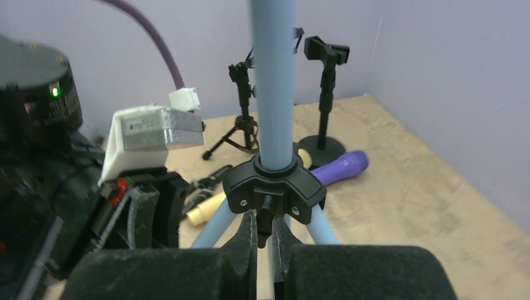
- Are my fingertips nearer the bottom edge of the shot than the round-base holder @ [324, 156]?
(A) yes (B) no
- A
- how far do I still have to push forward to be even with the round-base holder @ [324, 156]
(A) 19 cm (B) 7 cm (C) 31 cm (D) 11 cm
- C
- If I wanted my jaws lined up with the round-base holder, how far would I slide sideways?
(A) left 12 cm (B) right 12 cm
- B
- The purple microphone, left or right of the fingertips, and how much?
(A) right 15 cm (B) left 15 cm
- A
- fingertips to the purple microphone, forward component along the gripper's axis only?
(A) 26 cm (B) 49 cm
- A
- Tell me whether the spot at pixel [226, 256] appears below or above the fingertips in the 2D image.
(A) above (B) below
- B
